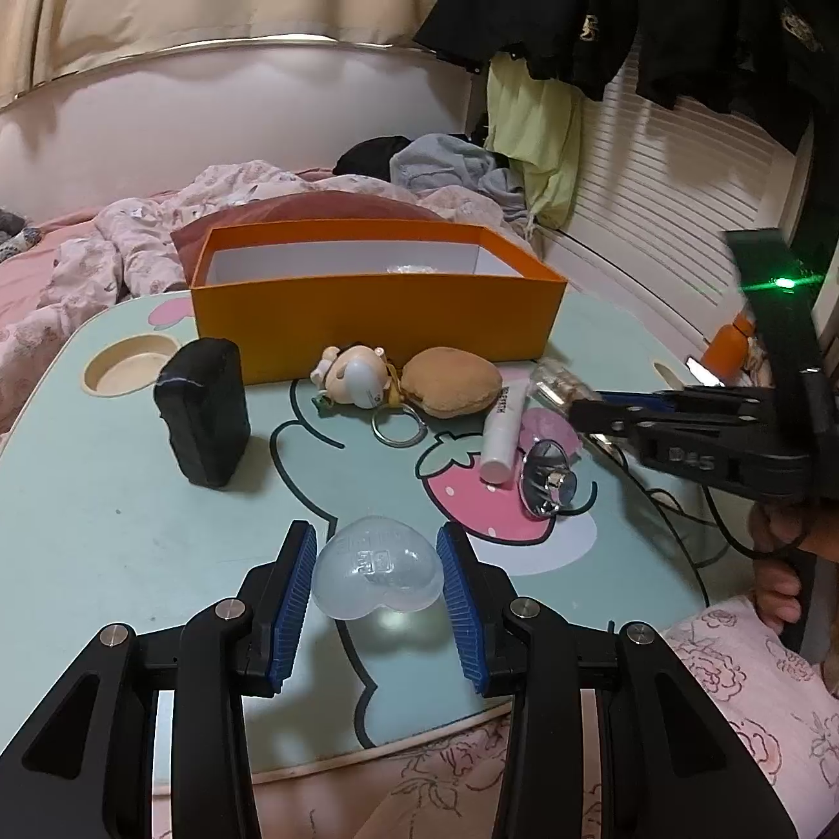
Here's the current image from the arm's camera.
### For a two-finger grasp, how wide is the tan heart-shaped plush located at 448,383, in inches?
2.1 inches

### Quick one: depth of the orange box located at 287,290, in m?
0.193 meters

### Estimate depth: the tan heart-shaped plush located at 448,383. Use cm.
19.9 centimeters

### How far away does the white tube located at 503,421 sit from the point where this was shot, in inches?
7.8 inches

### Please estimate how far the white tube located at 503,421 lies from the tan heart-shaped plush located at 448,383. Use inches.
1.4 inches

